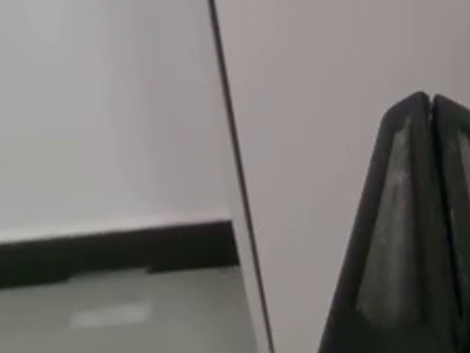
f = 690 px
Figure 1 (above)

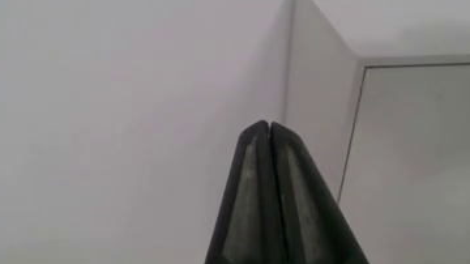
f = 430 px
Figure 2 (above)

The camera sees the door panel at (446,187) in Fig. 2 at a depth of fifty centimetres.
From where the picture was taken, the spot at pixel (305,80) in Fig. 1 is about forty-one centimetres away.
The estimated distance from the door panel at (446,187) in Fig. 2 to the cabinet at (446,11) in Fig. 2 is twenty centimetres.
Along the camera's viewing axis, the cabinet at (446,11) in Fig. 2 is forty-nine centimetres out.
